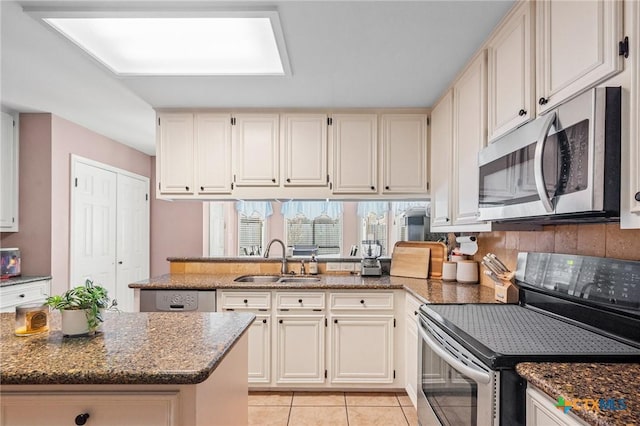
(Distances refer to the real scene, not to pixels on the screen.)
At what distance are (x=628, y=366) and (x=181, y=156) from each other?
3.06m

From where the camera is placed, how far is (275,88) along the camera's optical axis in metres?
2.56

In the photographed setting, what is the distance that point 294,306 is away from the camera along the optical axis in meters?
2.63

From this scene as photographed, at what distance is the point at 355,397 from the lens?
263 centimetres

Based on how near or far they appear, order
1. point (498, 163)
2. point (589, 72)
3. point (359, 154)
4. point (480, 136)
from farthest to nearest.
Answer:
point (359, 154)
point (480, 136)
point (498, 163)
point (589, 72)

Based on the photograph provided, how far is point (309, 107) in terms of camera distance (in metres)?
2.99

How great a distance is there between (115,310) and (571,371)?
1.76 meters

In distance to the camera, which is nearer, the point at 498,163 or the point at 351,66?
the point at 498,163

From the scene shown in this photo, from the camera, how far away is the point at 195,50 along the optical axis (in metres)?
2.02

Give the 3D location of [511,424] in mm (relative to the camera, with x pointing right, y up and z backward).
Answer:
(577, -637, -1058)

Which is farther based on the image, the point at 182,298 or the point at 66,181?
the point at 66,181

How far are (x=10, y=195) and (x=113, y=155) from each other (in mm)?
1243

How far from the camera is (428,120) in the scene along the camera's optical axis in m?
3.00

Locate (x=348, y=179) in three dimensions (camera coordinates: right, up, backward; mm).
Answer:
(244, 287, -3004)

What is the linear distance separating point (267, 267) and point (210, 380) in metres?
2.11

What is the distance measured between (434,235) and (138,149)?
13.2ft

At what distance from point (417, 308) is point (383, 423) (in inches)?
31.1

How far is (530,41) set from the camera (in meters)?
1.48

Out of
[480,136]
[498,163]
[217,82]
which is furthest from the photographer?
[217,82]

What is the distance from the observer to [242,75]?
90.6 inches

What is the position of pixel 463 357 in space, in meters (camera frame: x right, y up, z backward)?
(0.52, -0.52, -1.27)

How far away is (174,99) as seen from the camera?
9.18 feet

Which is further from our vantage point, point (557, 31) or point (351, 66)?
point (351, 66)
